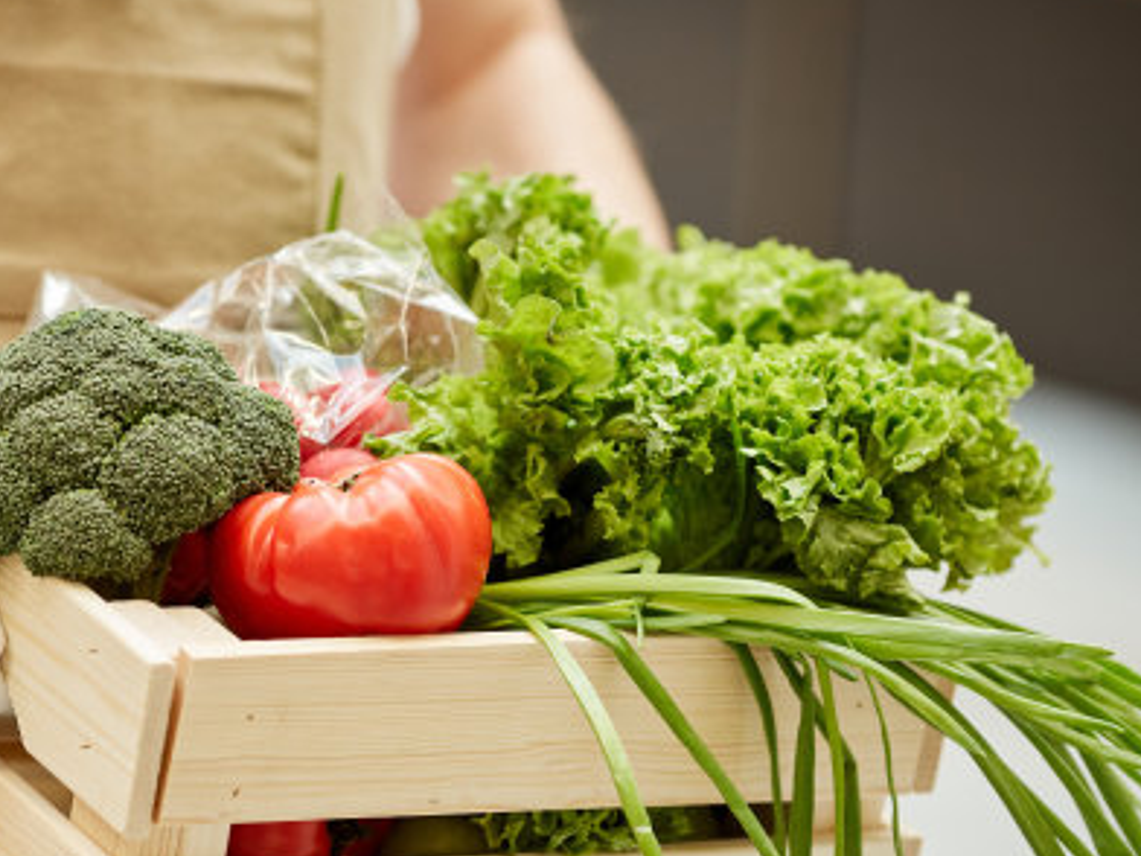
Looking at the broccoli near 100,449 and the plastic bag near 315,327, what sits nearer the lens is the broccoli.
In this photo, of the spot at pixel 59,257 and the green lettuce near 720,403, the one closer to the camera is the green lettuce near 720,403.
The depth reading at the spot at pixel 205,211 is 1.70 m.
